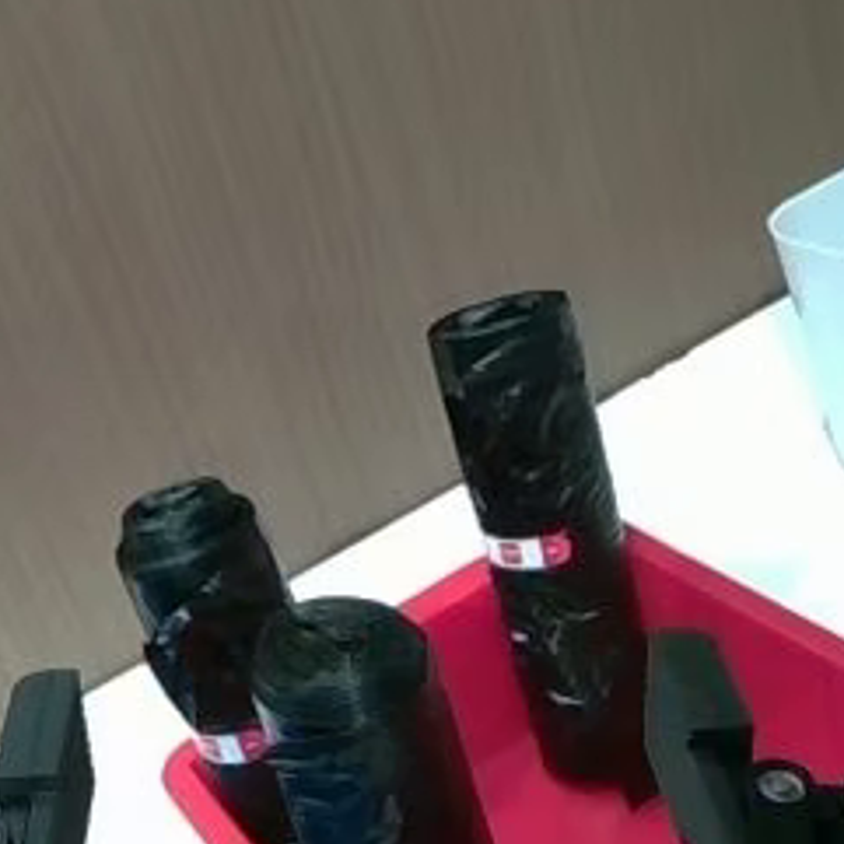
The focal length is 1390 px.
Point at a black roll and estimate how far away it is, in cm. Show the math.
Position in the image: (369, 761)
Opposite edges: (297, 828), (466, 772)
Size in pixels = sqrt((466 - 297)^2 + (828 - 772)^2) = 178 px
Actual size: about 3.9 cm
Distance = focal length * actual size / size in pixels = 1390 * 3.9 / 178 = 30.5 cm
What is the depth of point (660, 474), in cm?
61.5
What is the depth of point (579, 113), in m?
0.659
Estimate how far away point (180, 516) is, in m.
0.376
